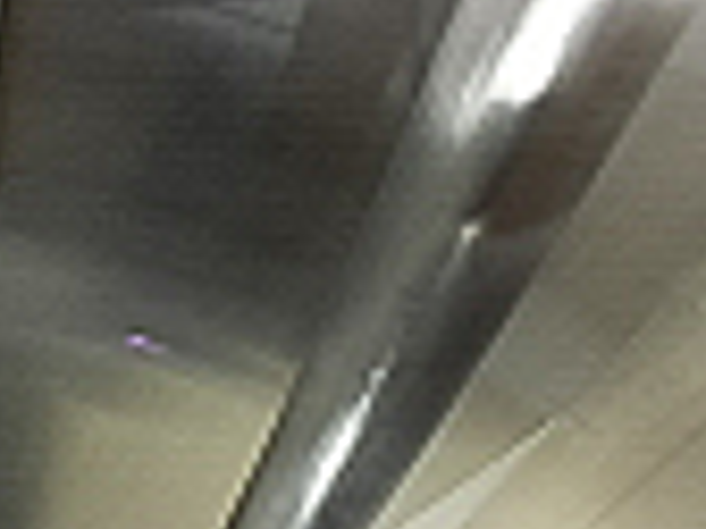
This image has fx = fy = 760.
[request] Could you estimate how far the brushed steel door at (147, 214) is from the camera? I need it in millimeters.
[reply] 144 millimeters
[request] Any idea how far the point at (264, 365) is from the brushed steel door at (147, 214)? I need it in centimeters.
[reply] 6.7 centimeters
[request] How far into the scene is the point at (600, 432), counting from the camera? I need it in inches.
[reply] 37.0 inches
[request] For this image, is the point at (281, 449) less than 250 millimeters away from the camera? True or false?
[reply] true
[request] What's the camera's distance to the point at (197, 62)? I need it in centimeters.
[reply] 12.9 centimeters
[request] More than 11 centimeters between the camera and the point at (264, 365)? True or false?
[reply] true
